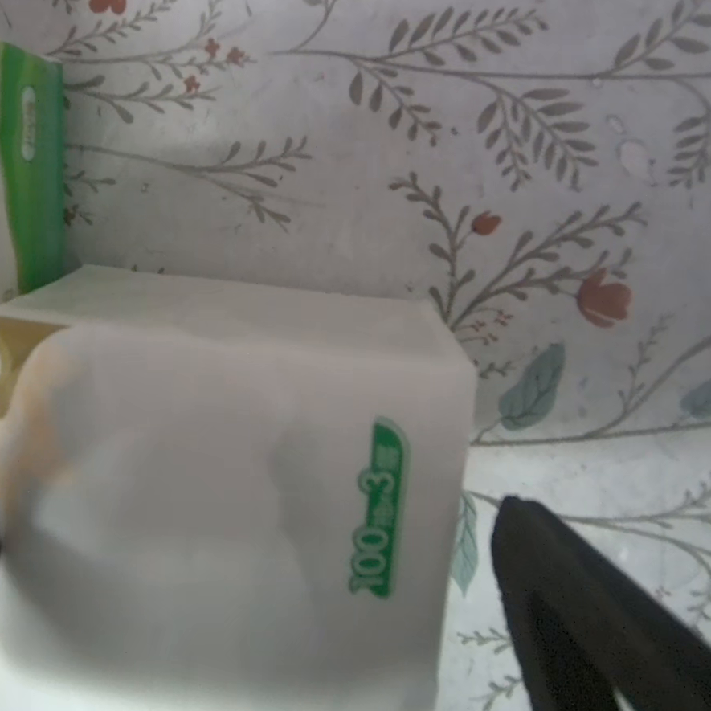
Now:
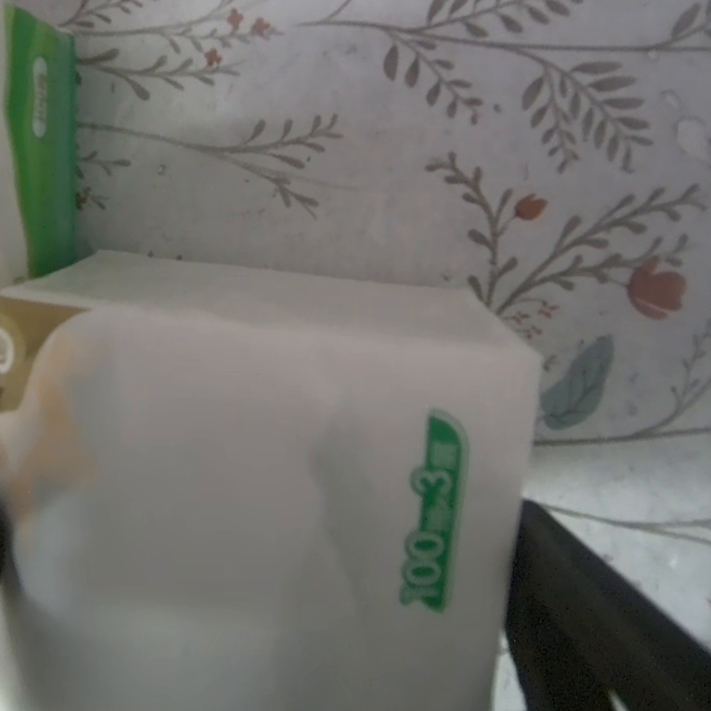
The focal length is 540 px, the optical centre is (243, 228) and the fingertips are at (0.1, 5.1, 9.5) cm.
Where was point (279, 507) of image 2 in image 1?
[239, 506]
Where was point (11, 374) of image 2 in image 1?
out of view
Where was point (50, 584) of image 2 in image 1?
[37, 571]
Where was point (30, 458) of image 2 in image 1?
[16, 462]
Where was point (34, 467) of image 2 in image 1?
[20, 469]
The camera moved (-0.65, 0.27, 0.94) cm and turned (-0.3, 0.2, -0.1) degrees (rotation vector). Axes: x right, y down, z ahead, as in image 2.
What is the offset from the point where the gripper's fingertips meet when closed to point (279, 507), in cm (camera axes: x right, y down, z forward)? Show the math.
In image 1: (239, 506)
Lens distortion: small
With the camera's turn undone = (239, 506) rotated by (0.3, -0.2, 0.1) degrees = (237, 502)
Disparity in x = 237 - 279 = -42 px
Pixels from centre = 237 - 243 = -6 px
Depth = (focal length * move right - pixels from centre * move ahead) / disparity = (540 * (-0.65) - (-6) * 0.94) / (-42) = (-351 - (-5.64)) / (-42) = -345.36 / (-42) = 8.2 cm
Right of the camera ~ 0.6 cm
Down from the camera ~ 4.0 cm
Offset = (right, down, depth) - fingertips = (0.6, 4.0, 8.2) - (0.1, 5.1, 9.5) = (0.5, -1.1, -1.3) cm
Between the fingers? maybe
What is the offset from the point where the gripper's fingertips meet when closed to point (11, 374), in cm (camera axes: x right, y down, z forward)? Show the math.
In image 1: out of view, so can't triangulate
Depth by eye ~ 8.8 cm
Right of the camera ~ -3.8 cm
Down from the camera ~ 2.2 cm
Offset = (right, down, depth) - fingertips = (-3.8, 2.2, 8.8) - (0.1, 5.1, 9.5) = (-3.9, -2.9, -0.7) cm
Between the fingers? no
